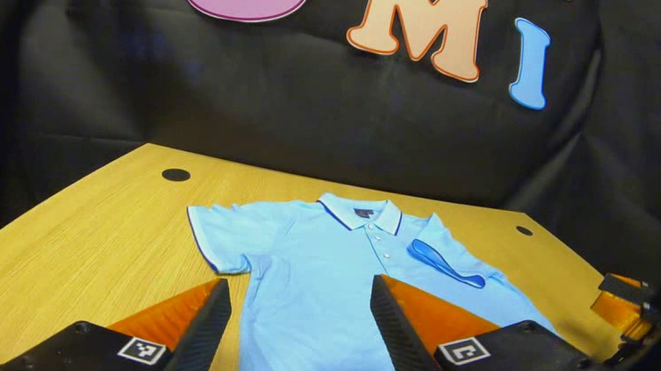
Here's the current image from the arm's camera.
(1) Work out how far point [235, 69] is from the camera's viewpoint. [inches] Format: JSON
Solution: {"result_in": 19.2}
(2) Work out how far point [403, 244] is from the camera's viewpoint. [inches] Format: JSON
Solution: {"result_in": 17.7}
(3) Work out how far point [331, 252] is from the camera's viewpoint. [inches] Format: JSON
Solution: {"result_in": 15.0}
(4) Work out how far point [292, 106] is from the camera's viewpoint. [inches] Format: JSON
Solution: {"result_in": 21.4}
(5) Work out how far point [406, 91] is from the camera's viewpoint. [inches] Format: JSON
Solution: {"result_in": 21.8}
